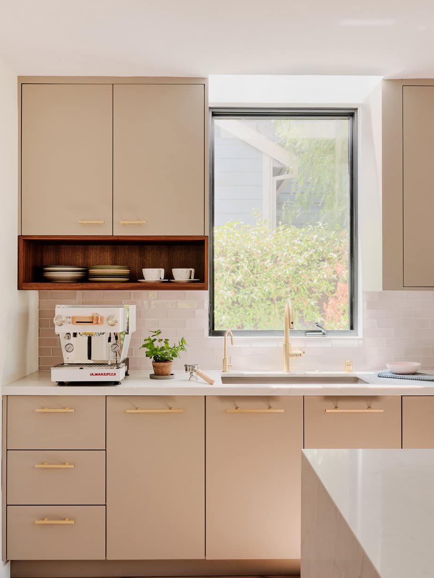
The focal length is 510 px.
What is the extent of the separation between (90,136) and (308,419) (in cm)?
184

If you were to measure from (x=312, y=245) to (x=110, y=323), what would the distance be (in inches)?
54.2

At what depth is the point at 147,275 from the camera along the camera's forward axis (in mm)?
2812

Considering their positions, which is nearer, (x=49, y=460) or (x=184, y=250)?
(x=49, y=460)

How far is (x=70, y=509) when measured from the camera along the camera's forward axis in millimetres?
2421

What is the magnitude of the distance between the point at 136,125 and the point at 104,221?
21.2 inches

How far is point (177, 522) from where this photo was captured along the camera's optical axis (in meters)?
2.44

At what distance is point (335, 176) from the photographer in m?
3.21

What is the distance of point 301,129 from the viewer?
3.21 m

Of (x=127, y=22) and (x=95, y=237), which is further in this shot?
(x=95, y=237)

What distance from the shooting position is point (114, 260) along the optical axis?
10.0ft

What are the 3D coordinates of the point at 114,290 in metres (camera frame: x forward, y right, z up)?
(3.03, -0.61, -0.01)

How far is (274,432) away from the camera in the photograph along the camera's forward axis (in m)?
2.46

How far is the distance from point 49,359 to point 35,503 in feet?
2.82

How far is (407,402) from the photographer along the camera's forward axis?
247cm

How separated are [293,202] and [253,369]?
1.06 meters

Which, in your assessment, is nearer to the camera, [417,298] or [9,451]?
[9,451]

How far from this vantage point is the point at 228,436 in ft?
8.07

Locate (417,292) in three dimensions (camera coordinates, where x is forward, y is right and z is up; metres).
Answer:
(3.07, 1.20, -0.02)

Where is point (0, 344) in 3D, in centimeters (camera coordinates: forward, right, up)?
(245, -104, -27)

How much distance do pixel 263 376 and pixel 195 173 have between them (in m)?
1.18
